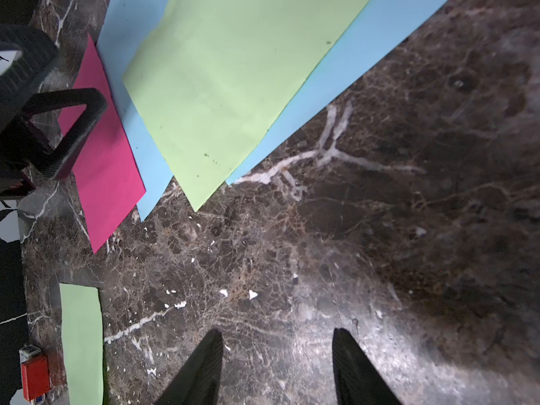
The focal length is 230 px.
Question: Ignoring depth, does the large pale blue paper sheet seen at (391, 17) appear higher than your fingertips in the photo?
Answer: Yes.

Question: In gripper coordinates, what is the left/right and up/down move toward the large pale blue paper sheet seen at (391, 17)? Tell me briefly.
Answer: You'd move 5.5 cm right and 11.5 cm up.

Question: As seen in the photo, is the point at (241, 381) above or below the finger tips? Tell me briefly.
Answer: In the photo, the point at (241, 381) is below the finger tips.

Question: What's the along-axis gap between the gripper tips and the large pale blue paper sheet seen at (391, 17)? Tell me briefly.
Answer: It's 7.5 cm.

